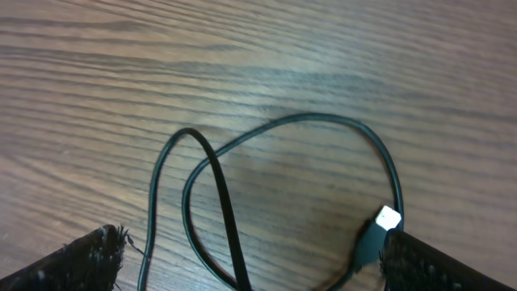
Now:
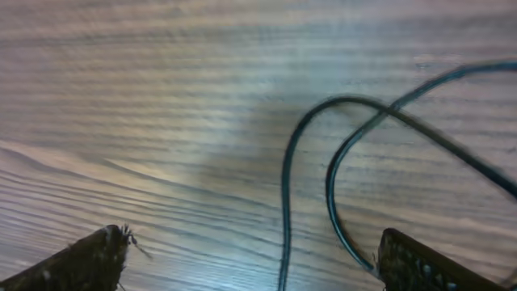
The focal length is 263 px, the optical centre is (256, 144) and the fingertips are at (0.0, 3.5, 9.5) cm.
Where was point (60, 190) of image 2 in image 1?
out of view
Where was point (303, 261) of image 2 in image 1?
[163, 256]
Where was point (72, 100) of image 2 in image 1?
out of view
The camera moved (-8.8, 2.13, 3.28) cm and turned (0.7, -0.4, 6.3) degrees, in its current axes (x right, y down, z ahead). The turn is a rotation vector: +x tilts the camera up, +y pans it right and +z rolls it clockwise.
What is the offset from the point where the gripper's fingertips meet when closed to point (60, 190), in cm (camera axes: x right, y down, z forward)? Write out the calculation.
In image 1: out of view, so can't triangulate
Depth by eye ≈ 17.6 cm
Right of the camera = (x - centre x) * depth / focal length = (60 - 256) * 17.6 / 263 = -13.1 cm
Down from the camera = (y - centre y) * depth / focal length = (190 - 144) * 17.6 / 263 = 3.1 cm
From the fingertips = (right, down, depth) - fingertips = (-13.1, 3.1, 17.6) - (0.0, 3.5, 9.5) = (-13.1, -0.4, 8.1) cm
Is that point where the fingertips would close? no
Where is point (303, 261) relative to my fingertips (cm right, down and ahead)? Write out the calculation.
In image 1: (163, 256)
Lens distortion: small
With the camera's turn undone = (163, 256) rotated by (-0.7, 0.4, -6.3) degrees = (178, 269)
Shift in x = 178 - 303 = -125 px
Pixels from centre = 178 - 256 = -78 px
Depth = (focal length * move right - pixels from centre * move ahead) / shift = (263 * (-8.8) - (-78) * 3.28) / (-125) = (-2314.4 - (-255.84)) / (-125) = -2058.56 / (-125) = 16.5 cm
Right of the camera = (x - centre x) * depth / focal length = (303 - 256) * 16.5 / 263 = 2.9 cm
Down from the camera = (y - centre y) * depth / focal length = (261 - 144) * 16.5 / 263 = 7.3 cm
From the fingertips = (right, down, depth) - fingertips = (2.9, 7.3, 16.5) - (0.0, 3.5, 9.5) = (2.9, 3.8, 7.0) cm
Is that point where the fingertips would close? no
